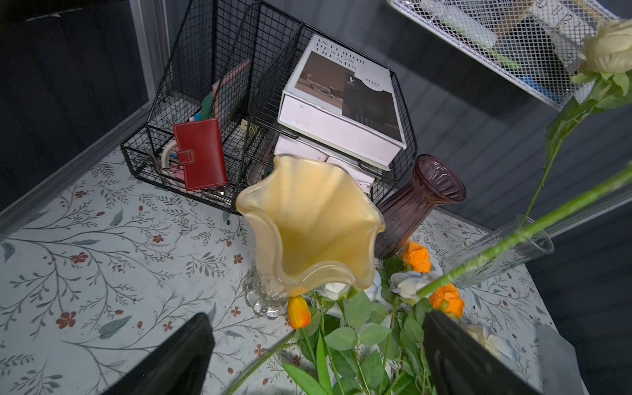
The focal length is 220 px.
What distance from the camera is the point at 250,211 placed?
18.9cm

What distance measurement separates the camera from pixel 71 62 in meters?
0.374

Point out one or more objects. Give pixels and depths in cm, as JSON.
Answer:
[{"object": "creamy-yellow vase", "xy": [308, 222], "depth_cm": 29.6}, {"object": "dark purple vase", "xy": [420, 202], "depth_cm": 38.2}]

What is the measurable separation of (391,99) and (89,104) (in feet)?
1.870

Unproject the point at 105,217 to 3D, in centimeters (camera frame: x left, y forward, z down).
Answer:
(33.2, 34.8, 3.0)

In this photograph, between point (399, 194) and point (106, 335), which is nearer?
point (106, 335)

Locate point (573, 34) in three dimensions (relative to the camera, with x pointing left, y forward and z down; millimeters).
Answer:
(-375, 320, -222)

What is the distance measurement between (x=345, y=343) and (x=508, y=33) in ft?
1.659

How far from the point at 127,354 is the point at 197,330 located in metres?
0.297

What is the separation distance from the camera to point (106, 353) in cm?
26.5

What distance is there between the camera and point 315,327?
1.127 ft

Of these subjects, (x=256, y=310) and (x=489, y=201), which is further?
(x=489, y=201)

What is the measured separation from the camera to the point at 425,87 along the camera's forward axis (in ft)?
1.652

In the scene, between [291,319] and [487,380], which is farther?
[291,319]

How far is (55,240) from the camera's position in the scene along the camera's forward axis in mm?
309

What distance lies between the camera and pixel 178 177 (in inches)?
16.35

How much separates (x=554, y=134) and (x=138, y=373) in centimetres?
55.1

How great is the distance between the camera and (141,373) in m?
0.063
